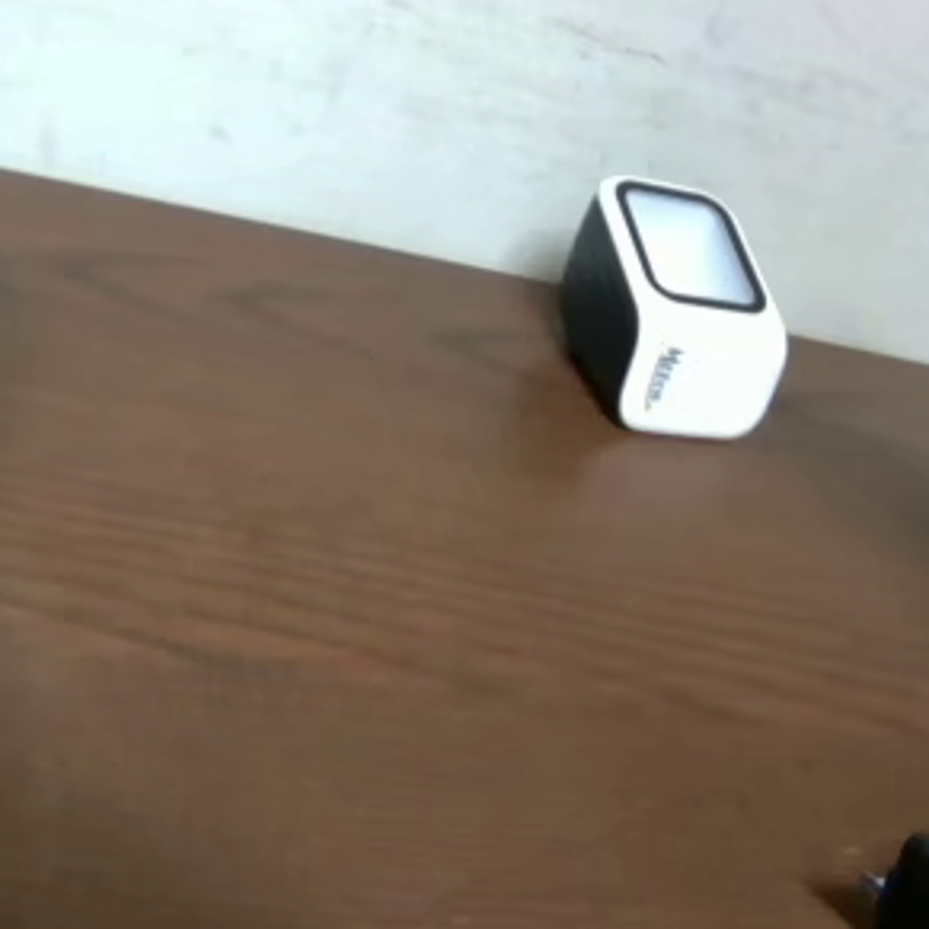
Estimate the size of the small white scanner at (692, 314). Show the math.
Physical span ≈ 11.4 cm
Endpoints: (564, 289), (783, 333)
Apparent span = √((783 - 564)² + (333 - 289)²) = 223 px
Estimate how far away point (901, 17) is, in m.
0.56
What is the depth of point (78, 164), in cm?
55.5
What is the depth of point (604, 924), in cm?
28.8
